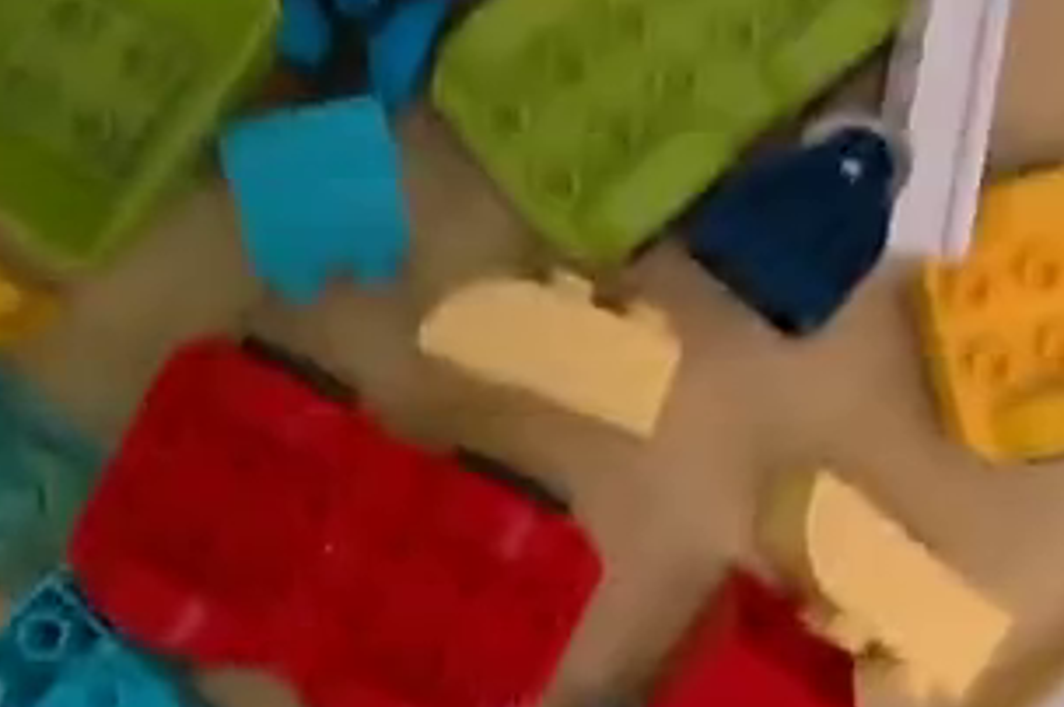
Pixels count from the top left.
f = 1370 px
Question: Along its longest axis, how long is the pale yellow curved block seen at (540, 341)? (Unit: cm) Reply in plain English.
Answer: I make the pale yellow curved block seen at (540, 341) about 4.6cm.

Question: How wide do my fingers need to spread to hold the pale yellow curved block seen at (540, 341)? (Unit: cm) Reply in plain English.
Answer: Probably around 2.4cm.

